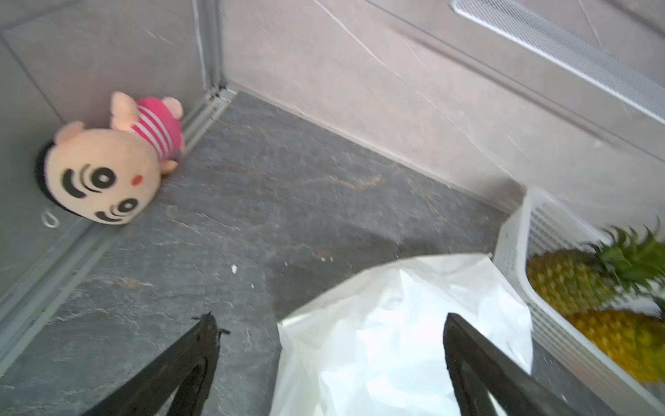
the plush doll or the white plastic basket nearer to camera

the plush doll

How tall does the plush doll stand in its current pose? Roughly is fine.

0.10 meters

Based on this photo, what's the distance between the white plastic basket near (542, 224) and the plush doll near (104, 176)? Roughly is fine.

0.75 meters

